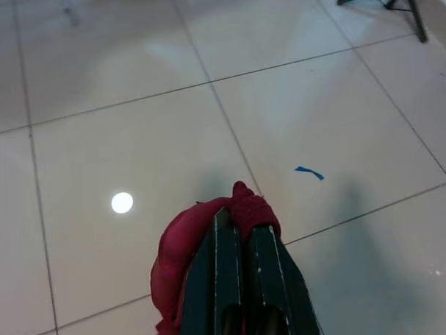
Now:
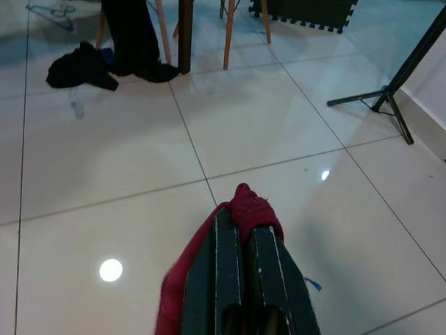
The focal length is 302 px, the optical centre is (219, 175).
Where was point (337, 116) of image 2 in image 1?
[347, 15]
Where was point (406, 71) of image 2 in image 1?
out of view
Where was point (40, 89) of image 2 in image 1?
out of view
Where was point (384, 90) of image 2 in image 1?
out of view
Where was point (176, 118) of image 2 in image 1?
[178, 19]
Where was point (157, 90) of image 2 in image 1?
out of view
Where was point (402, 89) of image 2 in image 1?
out of view
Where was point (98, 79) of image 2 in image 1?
out of view
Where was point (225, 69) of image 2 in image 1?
out of view
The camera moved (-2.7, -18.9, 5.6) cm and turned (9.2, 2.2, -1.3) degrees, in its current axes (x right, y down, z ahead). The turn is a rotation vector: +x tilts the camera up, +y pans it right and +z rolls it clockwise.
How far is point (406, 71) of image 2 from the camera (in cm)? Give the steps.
Same point in image 1: out of view, so can't triangulate
Depth by eye ~ 114.6 cm
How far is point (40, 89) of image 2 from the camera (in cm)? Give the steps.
Same point in image 1: out of view, so can't triangulate
Depth by eye ~ 118.5 cm
